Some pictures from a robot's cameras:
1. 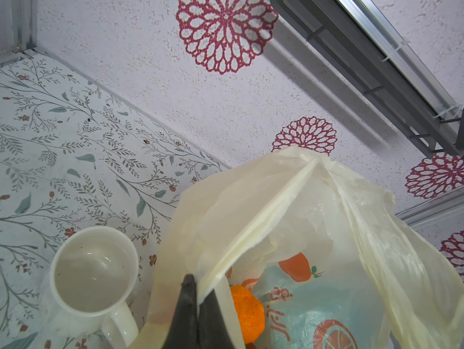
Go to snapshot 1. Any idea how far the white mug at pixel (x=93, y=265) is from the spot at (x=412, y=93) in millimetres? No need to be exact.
652
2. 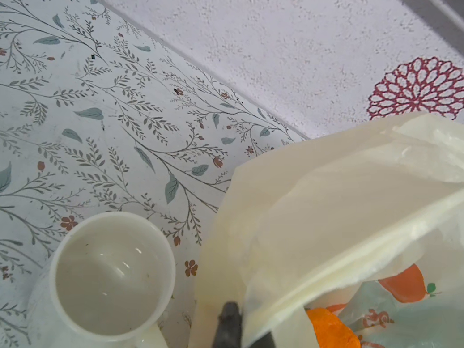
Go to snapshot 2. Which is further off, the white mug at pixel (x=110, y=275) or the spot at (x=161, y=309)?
white mug at pixel (x=110, y=275)
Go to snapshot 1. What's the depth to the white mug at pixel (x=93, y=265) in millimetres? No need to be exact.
239
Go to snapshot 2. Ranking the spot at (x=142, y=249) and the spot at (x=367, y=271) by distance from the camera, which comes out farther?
spot at (x=142, y=249)
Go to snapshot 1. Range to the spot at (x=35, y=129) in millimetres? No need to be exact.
285
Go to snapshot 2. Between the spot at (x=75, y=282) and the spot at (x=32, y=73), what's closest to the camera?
spot at (x=75, y=282)
